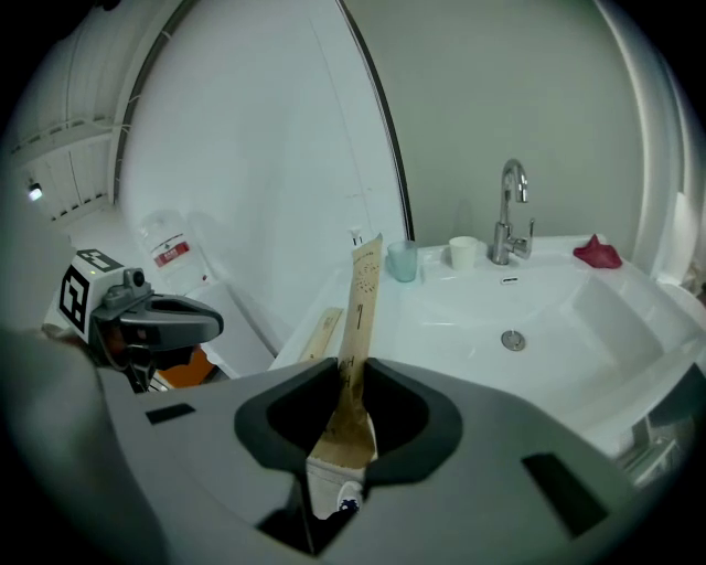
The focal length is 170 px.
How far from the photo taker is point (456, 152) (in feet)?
1.401

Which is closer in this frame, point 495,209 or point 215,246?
point 495,209

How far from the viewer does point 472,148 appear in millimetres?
401

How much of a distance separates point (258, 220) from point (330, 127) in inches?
16.80

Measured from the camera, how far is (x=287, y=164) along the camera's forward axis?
1.488ft

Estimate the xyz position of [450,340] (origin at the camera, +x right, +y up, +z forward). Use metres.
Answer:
(0.244, -0.155, 0.373)

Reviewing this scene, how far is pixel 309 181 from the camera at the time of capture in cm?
46.7

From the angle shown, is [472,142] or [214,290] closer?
[472,142]

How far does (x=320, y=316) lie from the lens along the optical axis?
1.284 feet

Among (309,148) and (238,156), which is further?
(238,156)

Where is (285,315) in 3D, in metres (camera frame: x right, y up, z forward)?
(-0.367, -0.191, 0.841)

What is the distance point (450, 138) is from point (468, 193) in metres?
0.199

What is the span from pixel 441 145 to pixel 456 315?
1.795ft

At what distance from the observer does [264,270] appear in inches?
28.33

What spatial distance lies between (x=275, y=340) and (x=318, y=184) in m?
0.990

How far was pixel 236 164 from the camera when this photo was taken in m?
0.486

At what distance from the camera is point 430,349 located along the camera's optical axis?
356 millimetres

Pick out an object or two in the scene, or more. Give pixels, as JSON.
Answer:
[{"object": "long tan paper packet", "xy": [362, 288]}]
